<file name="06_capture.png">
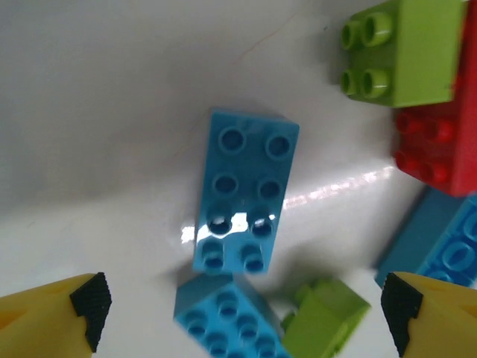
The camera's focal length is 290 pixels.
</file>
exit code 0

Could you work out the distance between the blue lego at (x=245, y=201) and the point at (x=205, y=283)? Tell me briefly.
Approximately 4.9 centimeters.
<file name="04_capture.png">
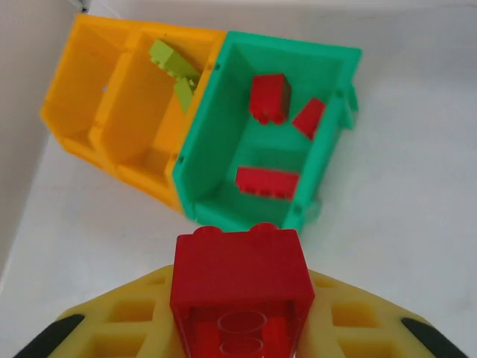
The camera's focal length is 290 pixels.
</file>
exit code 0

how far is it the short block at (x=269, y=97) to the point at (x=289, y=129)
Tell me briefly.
approx 4.1 centimeters
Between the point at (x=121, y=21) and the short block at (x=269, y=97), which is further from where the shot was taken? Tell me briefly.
The point at (x=121, y=21), by depth.
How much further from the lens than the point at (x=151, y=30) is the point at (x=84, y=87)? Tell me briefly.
Roughly 9.5 centimeters.
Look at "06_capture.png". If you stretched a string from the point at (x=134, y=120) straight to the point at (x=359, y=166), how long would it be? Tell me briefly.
Looks like 9.8 centimeters.
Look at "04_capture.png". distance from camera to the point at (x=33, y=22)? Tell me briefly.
Estimated at 51.6 centimeters.
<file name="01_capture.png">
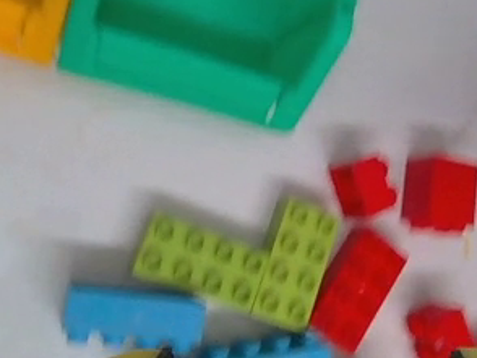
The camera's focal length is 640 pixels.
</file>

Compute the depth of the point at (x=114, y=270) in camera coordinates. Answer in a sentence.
I'd say 33.4 centimeters.
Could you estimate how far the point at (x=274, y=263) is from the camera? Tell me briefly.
Roughly 33.8 centimeters.
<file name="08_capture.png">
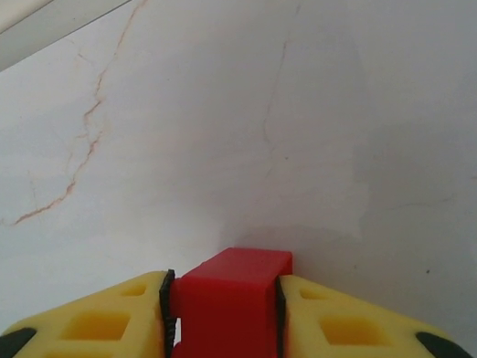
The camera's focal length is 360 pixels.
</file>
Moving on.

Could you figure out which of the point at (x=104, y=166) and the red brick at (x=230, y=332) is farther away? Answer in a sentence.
The point at (x=104, y=166) is further away.
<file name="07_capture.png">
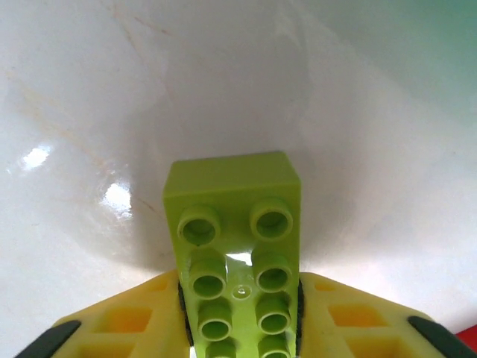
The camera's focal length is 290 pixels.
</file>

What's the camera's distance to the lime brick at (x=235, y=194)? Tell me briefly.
Roughly 6.7 centimeters from the viewpoint.
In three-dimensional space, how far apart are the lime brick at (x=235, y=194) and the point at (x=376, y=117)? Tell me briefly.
Around 4.5 centimeters.
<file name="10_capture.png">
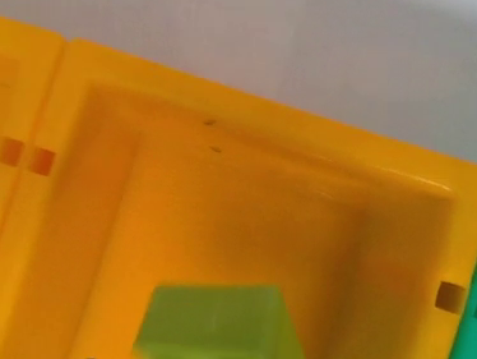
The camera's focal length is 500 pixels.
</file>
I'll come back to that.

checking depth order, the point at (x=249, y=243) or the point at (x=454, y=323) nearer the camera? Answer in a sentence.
It's the point at (x=454, y=323).
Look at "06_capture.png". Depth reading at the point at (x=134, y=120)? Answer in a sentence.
It's 11.4 centimeters away.
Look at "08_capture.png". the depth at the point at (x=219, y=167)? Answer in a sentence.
The camera is 11.4 centimeters from the point at (x=219, y=167).
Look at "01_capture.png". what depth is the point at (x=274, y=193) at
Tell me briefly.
36.0 centimeters.
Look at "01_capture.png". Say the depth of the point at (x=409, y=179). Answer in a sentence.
The depth is 37.6 centimeters.
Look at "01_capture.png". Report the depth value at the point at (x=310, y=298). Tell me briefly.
Approximately 34.1 centimeters.
